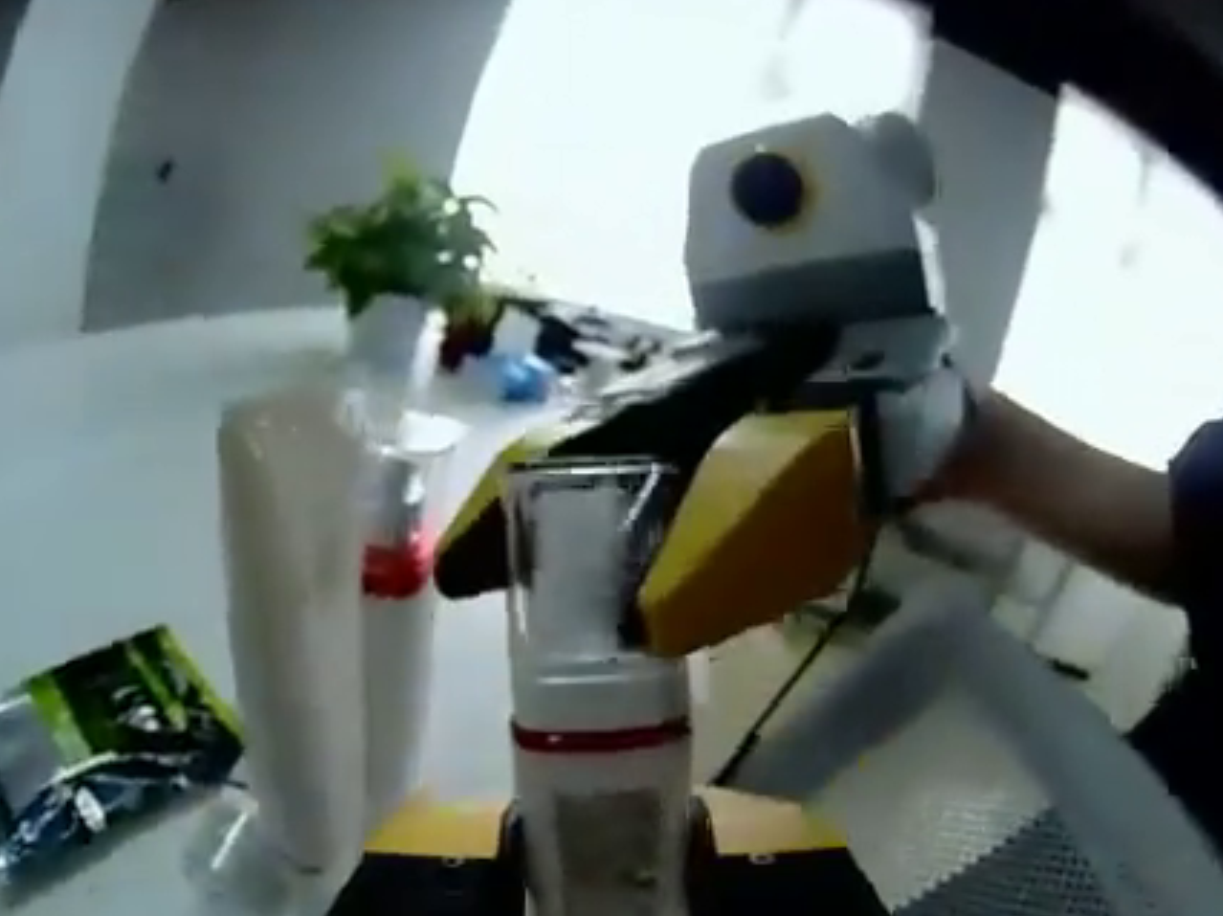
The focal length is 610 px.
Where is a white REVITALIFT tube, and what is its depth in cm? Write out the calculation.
Location: (598, 707)
Edges: (516, 755), (691, 748)
Size in pixels = √((691 - 516)² + (755 - 748)²) = 175 px
True size ≈ 2.6 cm
Depth = focal length × true size / size in pixels = 610 × 2.6 / 175 = 9.1 cm
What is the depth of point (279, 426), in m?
0.11
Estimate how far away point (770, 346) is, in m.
0.16
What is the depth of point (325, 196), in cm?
214.5
